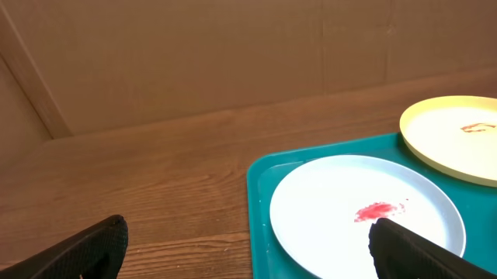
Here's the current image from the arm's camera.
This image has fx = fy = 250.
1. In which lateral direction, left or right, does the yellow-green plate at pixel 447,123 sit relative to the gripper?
right
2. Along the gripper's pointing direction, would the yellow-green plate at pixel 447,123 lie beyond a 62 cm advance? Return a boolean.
false
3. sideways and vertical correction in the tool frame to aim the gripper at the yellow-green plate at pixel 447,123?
right: 29.8 cm, then down: 7.0 cm
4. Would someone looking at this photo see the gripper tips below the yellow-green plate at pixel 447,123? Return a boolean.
true
